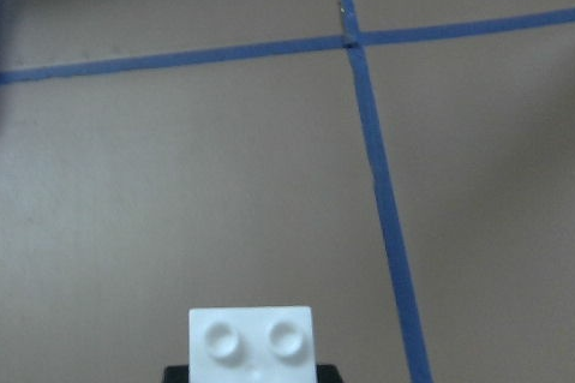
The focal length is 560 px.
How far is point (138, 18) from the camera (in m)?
0.370
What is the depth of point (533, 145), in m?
0.304
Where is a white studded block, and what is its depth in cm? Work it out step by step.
Pixel: (252, 355)
Opposite edges: (190, 375), (315, 372)
Apparent span = sqrt((315 - 190)^2 + (375 - 372)^2) = 125 px
True span ≈ 3.1 cm
Distance = focal length * true span / apparent span = 560 * 3.1 / 125 = 13.9 cm
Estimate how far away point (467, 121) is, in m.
0.314
